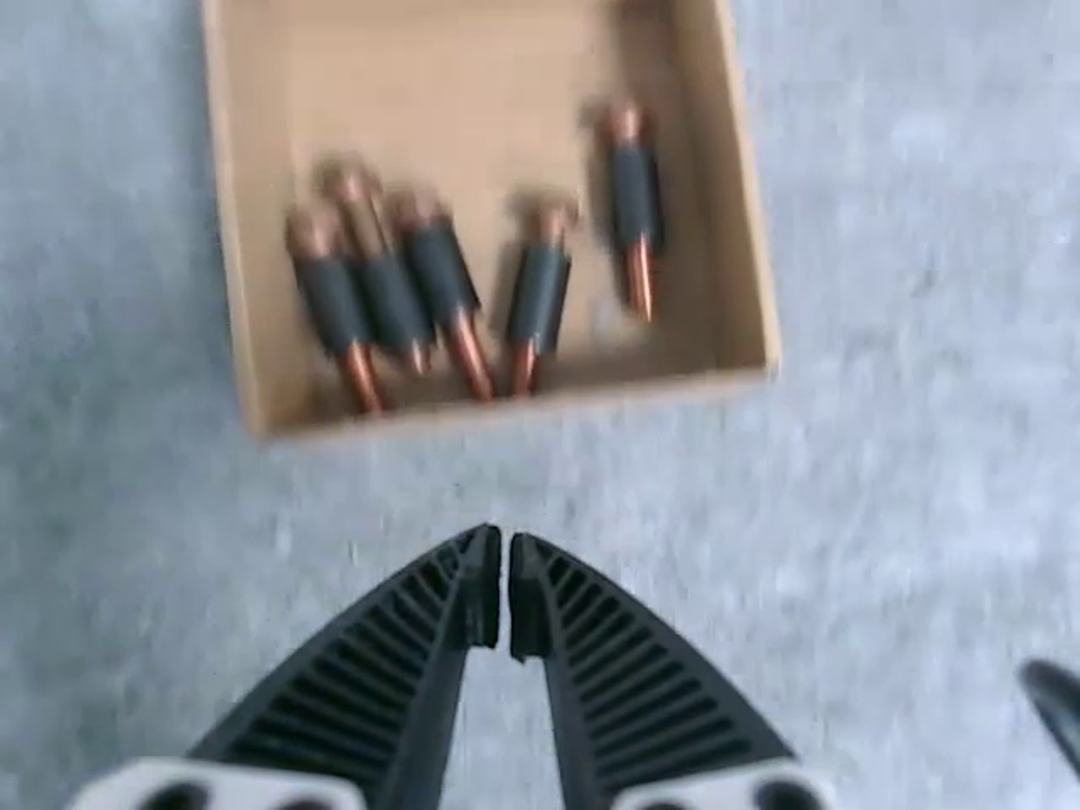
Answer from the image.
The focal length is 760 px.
Q1. In a photo editor, should I drag the dark metal sleeve at (328, 287) right or left to bring it horizontally closer to the smooth dark tubular sleeve at (542, 282)?
A1. Right.

Q2. If this photo were printed on thin paper, held up to a light and viewed from the back, on which side would the dark metal sleeve at (328, 287) be: right or left?
A2. Right.

